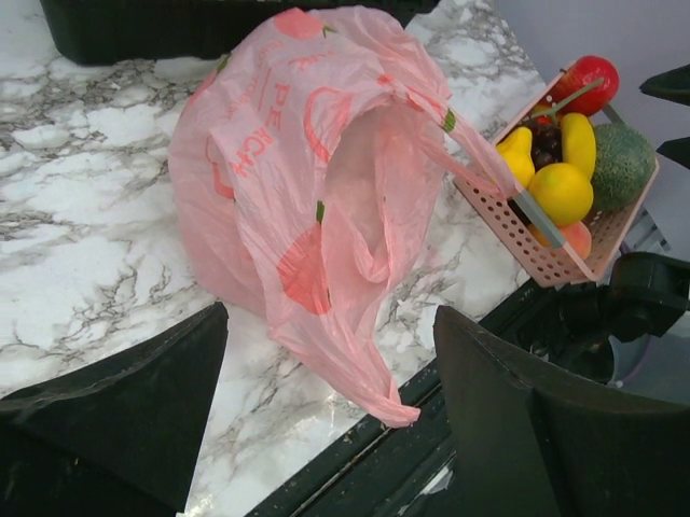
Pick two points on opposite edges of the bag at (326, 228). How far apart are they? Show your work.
Real size ~ 27.4 cm
Opposite edges: (260, 314), (443, 78)
Apparent size = sqrt((443 - 260)**2 + (314 - 78)**2) = 299 px
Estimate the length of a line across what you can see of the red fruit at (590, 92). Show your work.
Real size ~ 6.8 cm
Opposite edges: (568, 70), (603, 105)
Apparent size = sqrt((603 - 568)**2 + (105 - 70)**2) = 49 px
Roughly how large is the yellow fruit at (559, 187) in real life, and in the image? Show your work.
Real size ~ 7.4 cm
Opposite edges: (543, 168), (583, 216)
Apparent size = sqrt((583 - 543)**2 + (216 - 168)**2) = 62 px
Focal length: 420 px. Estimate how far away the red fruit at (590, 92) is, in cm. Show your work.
Depth = focal length * real size / apparent size = 420 * 6.8 / 49 = 58.3 cm
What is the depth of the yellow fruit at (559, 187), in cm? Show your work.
Depth = focal length * real size / apparent size = 420 * 7.4 / 62 = 50.1 cm
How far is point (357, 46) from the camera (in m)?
0.359
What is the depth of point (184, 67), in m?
0.437
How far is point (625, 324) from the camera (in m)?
0.461
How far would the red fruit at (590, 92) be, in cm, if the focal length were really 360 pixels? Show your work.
Depth = focal length * real size / apparent size = 360 * 6.8 / 49 = 50.0 cm
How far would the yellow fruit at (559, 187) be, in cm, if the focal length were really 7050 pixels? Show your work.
Depth = focal length * real size / apparent size = 7050 * 7.4 / 62 = 841.5 cm
